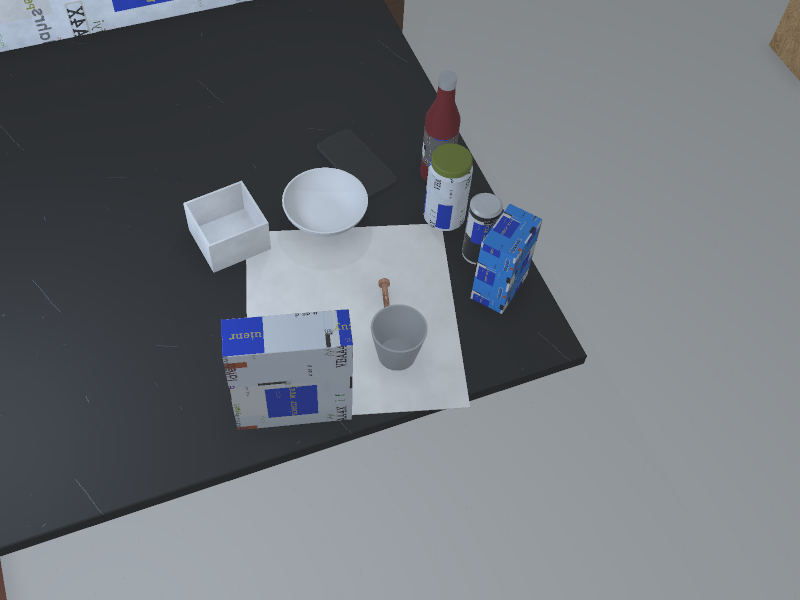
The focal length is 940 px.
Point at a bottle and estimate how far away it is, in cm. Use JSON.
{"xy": [441, 120], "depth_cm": 158.6}
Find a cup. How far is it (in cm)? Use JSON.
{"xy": [398, 335], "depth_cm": 151.2}
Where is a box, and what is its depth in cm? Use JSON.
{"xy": [505, 258], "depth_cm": 144.4}
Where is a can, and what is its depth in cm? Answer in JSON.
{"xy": [480, 223], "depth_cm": 151.8}
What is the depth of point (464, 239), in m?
1.59
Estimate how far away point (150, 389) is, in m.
1.45
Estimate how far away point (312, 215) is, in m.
1.65
